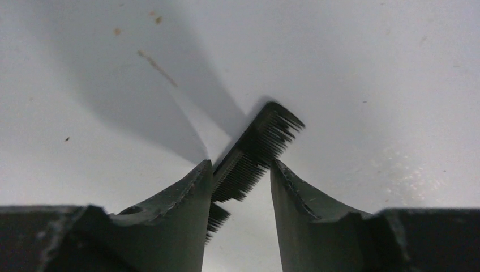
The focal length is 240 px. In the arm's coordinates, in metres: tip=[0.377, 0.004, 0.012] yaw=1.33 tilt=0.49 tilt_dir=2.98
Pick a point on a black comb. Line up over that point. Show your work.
Black comb: pixel (260, 145)
Going straight down, the gripper lands at: (241, 163)
Offset right in the image ≈ 0.011 m
Offset up in the image ≈ 0.012 m
Image right, in the arm's axes = (cos(yaw), sin(yaw)) = (cos(1.33), sin(1.33)) = (0.238, 0.971)
Image up, in the arm's axes = (-sin(yaw), cos(yaw)) = (-0.971, 0.238)
Move = offset right × image right + offset up × image up = 0.011 × (0.238, 0.971) + 0.012 × (-0.971, 0.238) = (-0.009, 0.014) m
New position = tip + move = (0.377, 0.004) + (-0.009, 0.014) = (0.368, 0.018) m
Length of the move = √((-0.009)² + 0.014²) = 0.017 m
Already lined up (within 0.02 m)? 0.017 < 0.02, so yes
